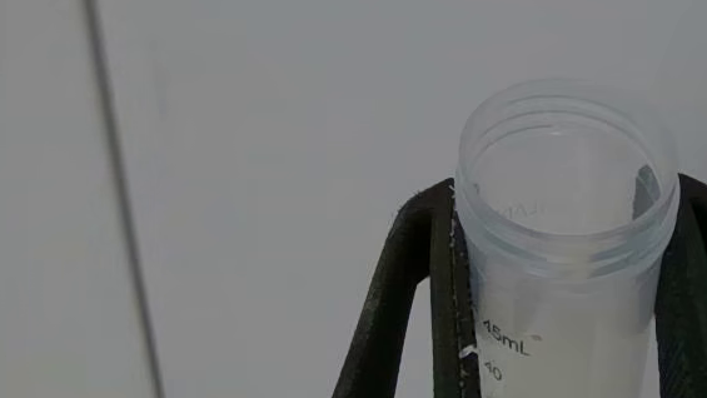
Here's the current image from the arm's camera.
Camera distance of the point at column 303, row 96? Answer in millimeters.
roughly 284 mm
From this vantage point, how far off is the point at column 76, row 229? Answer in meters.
roughly 0.321 m
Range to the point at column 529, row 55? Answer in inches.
roughly 10.6 in
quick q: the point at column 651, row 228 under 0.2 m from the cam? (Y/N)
Y
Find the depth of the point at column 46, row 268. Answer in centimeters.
roughly 33.2 cm
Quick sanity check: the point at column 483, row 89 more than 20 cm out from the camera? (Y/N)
Y
